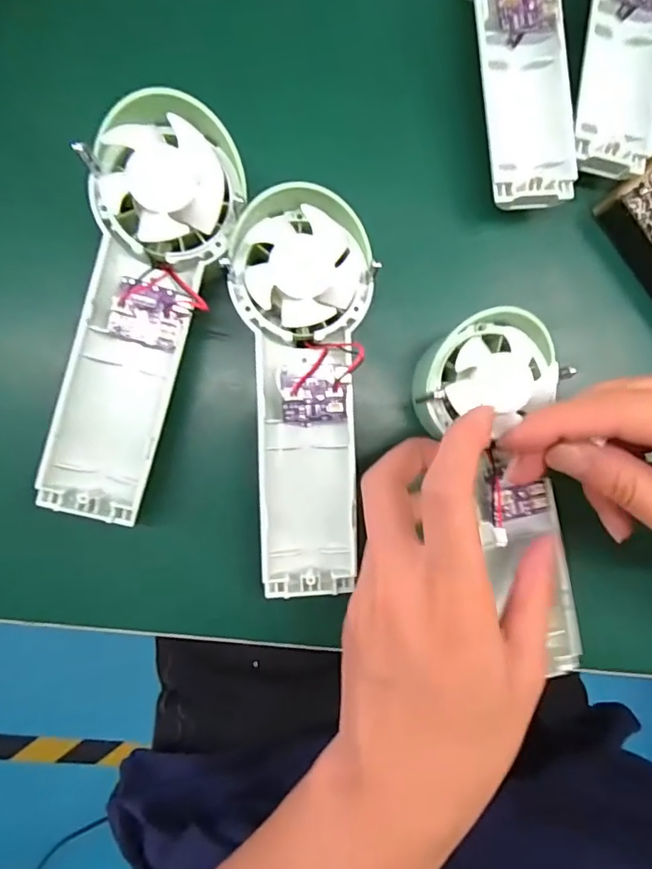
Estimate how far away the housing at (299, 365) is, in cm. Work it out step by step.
Edges: (302, 181), (302, 598)
True size ≈ 18.9 cm
Size in pixels = 598 − 181 = 417 px
Focal length ≈ 530 px
Distance = focal length × true size / size in pixels = 530 × 18.9 / 417 = 24.0 cm
